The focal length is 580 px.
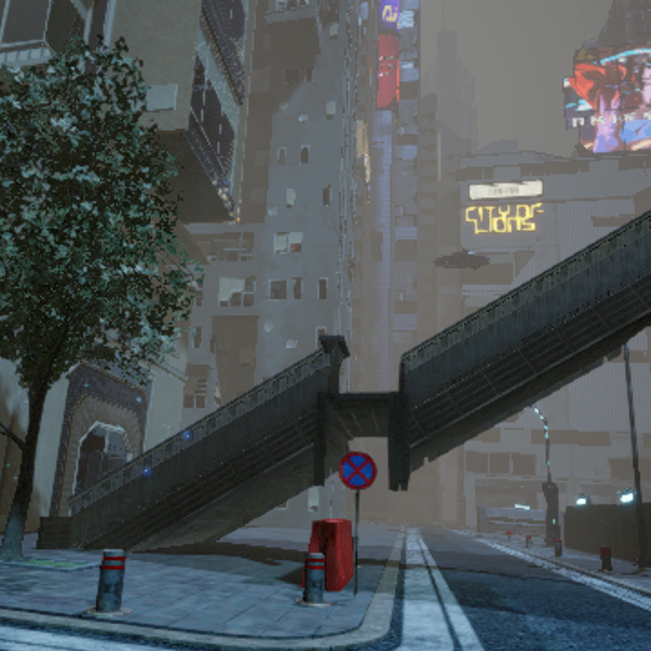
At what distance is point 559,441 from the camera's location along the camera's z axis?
75038mm

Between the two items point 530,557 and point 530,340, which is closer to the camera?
point 530,340

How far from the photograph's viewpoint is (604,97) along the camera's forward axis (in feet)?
280

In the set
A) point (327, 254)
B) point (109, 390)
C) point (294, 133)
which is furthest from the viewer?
point (294, 133)

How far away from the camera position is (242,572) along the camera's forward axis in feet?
29.6

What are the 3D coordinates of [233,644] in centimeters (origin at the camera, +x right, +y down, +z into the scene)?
(-76, 259, 449)

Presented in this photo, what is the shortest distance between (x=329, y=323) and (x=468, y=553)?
56.4ft

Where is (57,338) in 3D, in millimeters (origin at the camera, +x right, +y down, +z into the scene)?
(-3523, 176, 7244)

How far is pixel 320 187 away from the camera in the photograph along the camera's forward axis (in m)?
36.4

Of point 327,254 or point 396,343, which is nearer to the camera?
point 327,254

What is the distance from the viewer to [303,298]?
113 feet

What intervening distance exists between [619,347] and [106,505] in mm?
12292

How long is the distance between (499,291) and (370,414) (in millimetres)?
70762

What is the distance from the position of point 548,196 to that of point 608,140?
10.8 metres

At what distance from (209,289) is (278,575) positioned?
27.9m

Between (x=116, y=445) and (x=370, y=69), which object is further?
(x=370, y=69)

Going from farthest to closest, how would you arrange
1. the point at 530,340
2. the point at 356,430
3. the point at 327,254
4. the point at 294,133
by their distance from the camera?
the point at 294,133
the point at 327,254
the point at 356,430
the point at 530,340

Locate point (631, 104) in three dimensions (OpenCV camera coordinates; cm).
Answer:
(4018, -2910, 8436)

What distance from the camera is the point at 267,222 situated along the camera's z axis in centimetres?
3619

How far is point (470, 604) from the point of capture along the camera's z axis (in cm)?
792

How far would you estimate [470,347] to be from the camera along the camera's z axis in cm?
1108

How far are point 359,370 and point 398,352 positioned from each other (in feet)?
36.0

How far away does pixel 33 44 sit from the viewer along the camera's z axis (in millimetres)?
16438
